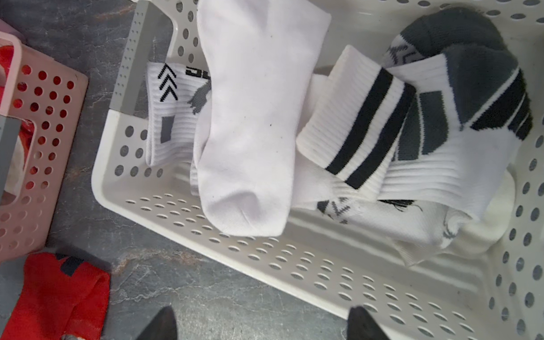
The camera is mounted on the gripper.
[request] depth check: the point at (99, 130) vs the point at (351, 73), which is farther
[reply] point at (99, 130)
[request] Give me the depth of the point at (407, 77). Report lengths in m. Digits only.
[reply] 0.188
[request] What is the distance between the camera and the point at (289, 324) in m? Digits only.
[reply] 0.259
